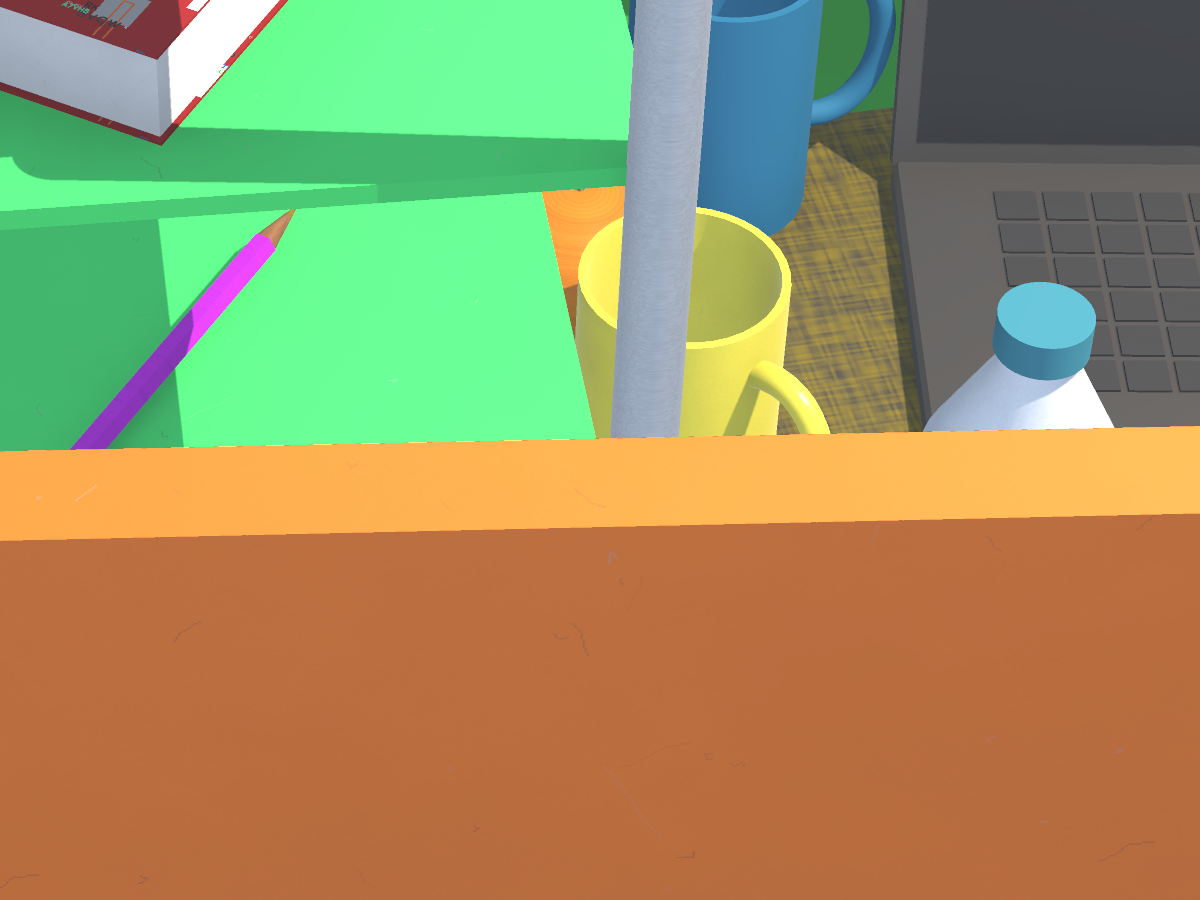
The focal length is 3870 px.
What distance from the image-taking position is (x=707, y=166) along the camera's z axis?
4.769 feet

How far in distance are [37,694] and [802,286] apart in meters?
0.860

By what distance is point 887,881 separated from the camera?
681 mm

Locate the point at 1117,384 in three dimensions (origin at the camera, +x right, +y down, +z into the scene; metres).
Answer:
(0.189, -0.024, 1.417)

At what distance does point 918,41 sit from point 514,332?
34.5 cm

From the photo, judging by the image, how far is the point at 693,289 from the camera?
53.51 inches

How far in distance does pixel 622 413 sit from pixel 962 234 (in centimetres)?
45.4

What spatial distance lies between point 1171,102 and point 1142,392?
0.459 ft

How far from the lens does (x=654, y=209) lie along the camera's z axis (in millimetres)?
992

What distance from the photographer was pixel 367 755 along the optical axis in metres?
0.647

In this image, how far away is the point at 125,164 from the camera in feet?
3.232

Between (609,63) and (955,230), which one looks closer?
(609,63)

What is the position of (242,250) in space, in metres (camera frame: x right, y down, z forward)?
(-0.111, -0.062, 1.199)

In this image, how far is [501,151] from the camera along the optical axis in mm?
995

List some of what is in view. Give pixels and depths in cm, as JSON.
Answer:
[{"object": "pencil", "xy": [183, 337], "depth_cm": 117.0}]

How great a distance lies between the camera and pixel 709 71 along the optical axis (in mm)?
1422

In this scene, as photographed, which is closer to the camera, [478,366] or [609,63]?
[609,63]

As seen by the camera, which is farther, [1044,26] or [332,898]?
[1044,26]
